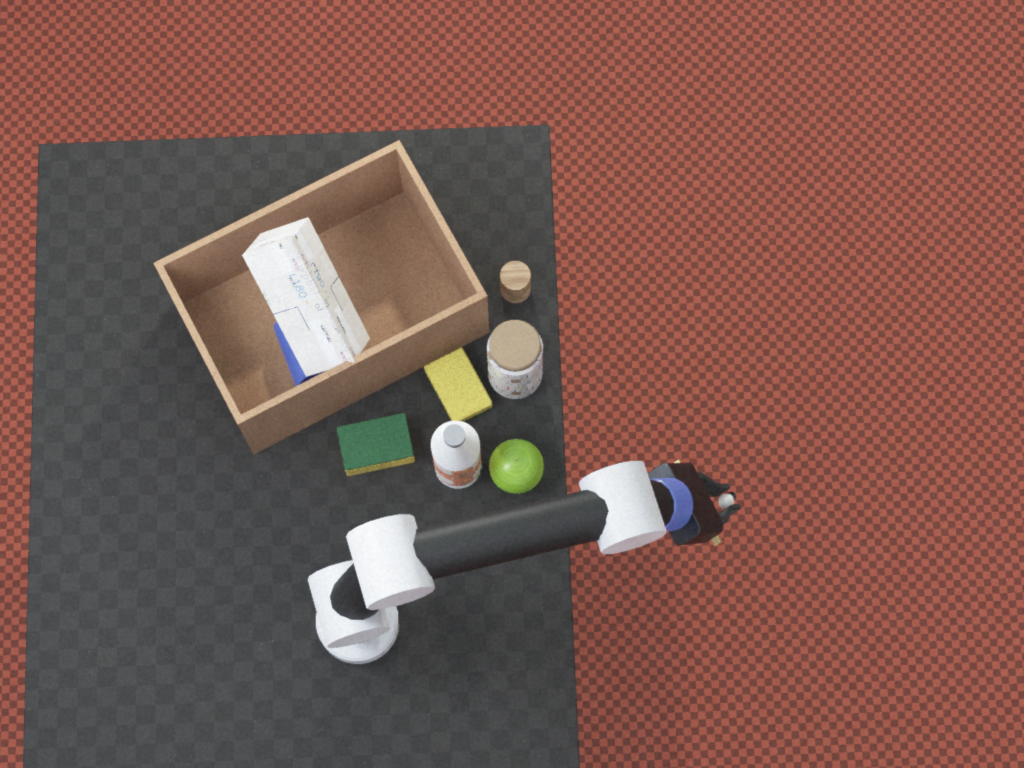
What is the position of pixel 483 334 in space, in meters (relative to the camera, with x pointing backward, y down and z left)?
(-2.956, -0.071, 0.041)

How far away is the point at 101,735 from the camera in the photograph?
2.81 m

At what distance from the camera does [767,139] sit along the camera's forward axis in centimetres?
397.2

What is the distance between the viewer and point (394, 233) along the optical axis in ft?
9.85

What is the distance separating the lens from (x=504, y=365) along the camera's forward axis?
9.169ft

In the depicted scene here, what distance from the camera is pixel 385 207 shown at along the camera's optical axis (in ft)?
9.88

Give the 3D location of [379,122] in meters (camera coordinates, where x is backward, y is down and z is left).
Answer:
(-3.986, -0.508, 0.257)

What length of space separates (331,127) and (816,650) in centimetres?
135.9

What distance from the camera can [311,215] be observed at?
2921 millimetres

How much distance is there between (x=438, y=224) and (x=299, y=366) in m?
0.28

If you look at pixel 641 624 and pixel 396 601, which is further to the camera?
pixel 641 624

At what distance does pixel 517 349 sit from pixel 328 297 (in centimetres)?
26.7

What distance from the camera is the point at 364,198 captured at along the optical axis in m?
2.96

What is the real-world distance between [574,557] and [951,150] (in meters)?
1.08

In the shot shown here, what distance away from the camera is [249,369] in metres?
2.95

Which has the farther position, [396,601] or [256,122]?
[256,122]

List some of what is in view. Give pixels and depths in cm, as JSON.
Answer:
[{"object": "box", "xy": [306, 296], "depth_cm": 274.1}]

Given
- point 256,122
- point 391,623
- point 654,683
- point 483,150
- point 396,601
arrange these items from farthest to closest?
point 256,122
point 654,683
point 483,150
point 391,623
point 396,601
